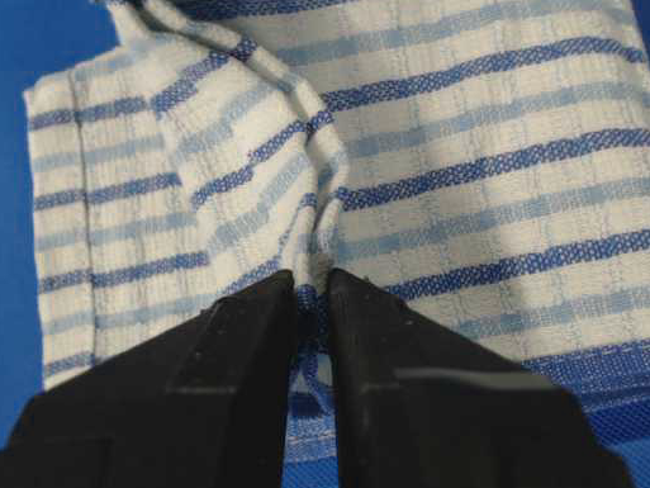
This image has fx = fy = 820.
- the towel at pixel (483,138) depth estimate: 0.224 m
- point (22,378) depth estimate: 0.254 m
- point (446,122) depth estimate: 0.228 m
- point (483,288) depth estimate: 0.213 m
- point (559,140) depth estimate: 0.217 m
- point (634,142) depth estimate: 0.213 m
